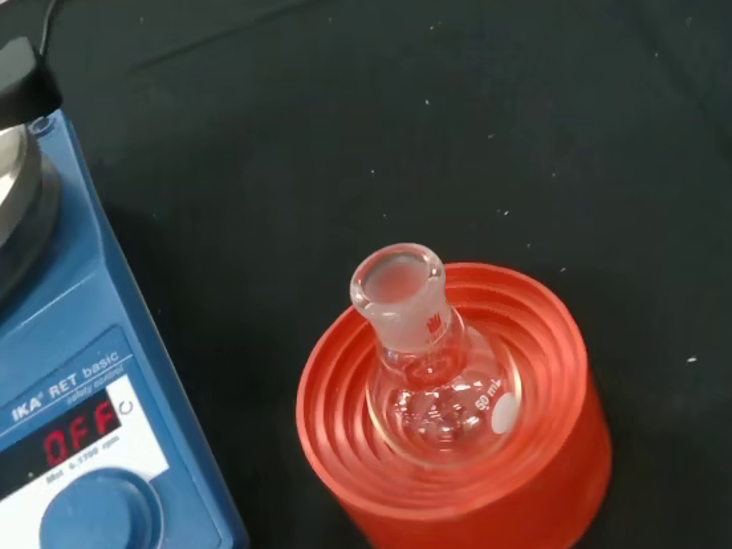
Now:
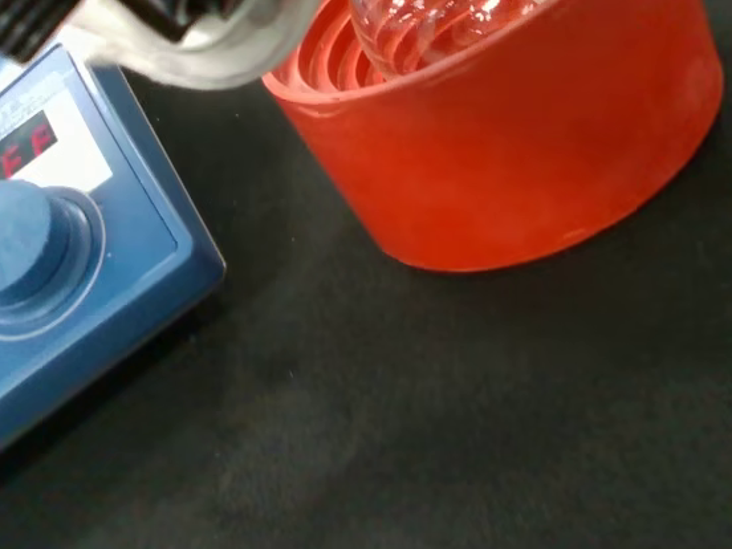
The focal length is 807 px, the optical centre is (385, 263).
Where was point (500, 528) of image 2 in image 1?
out of view
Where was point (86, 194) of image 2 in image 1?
[149, 483]
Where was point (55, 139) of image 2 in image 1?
[118, 424]
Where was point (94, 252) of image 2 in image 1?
[155, 536]
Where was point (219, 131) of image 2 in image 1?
[221, 354]
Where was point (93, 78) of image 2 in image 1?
[149, 371]
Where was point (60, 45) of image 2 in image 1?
[117, 326]
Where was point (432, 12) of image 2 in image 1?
[427, 420]
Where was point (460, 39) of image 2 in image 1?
[445, 445]
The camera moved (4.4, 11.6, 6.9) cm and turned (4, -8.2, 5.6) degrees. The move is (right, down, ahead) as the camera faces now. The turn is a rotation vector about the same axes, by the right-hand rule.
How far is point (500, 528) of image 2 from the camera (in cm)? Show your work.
Same point in image 1: out of view, so can't triangulate
Depth ≈ 13.7 cm
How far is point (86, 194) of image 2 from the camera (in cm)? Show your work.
Same point in image 1: (149, 483)
Lens distortion: small
Without the rotation = (149, 483) rotated by (-4, 8.2, -5.6) degrees = (291, 554)
Parallax in y = 554 - 194 = 360 px
Pixels from centre = 554 - 263 = 291 px
Depth = (focal length × move down - pixels from centre × move ahead) / parallax = (807 × 11.6 - 291 × 6.9) / 360 = (9361.2 - 2007.9) / 360 = 7353.3 / 360 = 20.4 cm
